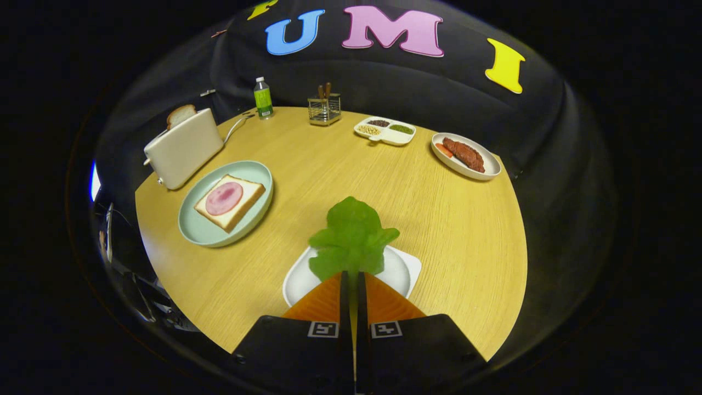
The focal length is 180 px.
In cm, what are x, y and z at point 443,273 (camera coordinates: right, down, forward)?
(11.3, 10.1, 19.6)

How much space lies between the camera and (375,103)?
1.855 feet

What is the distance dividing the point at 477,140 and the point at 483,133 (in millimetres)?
45

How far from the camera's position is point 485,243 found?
0.225m

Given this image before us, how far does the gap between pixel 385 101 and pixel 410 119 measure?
0.383 ft

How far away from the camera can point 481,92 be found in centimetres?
36.5

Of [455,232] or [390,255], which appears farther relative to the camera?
[455,232]

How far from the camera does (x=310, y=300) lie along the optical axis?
0.098 m

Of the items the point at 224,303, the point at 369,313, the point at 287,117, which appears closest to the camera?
the point at 369,313

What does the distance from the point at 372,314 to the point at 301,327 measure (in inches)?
1.64

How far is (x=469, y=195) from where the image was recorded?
0.979 feet

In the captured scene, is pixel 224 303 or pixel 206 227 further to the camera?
pixel 206 227

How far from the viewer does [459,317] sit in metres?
0.148

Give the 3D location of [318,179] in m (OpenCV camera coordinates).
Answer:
(-0.068, -0.054, 0.323)

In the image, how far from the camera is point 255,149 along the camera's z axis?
1.312 ft

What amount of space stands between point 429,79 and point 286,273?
696 millimetres

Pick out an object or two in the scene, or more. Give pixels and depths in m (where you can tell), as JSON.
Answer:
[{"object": "pale green plate", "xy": [194, 230]}, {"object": "leafy greens", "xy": [351, 238]}, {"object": "cream toaster", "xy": [184, 148]}, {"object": "green bottle", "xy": [263, 98], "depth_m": 0.492}, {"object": "white tray", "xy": [299, 282], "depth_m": 0.179}, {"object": "wire utensil holder", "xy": [324, 108]}]

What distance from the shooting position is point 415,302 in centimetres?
17.1
